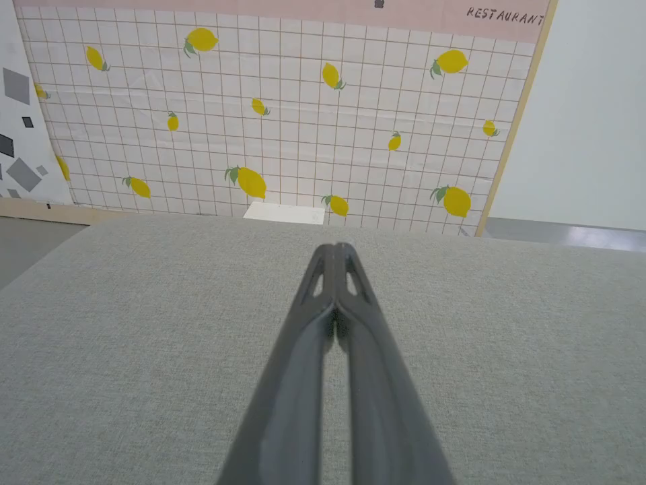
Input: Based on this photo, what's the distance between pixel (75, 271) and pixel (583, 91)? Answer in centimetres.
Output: 128.1 cm.
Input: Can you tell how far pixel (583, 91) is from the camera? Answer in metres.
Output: 0.941 m.
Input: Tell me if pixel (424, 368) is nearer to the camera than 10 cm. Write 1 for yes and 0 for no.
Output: 0
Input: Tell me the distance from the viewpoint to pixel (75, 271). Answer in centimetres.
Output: 33.2 cm.
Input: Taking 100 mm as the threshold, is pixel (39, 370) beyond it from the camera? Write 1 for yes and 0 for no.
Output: 1
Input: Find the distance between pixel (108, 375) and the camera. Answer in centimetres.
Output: 22.9 cm.
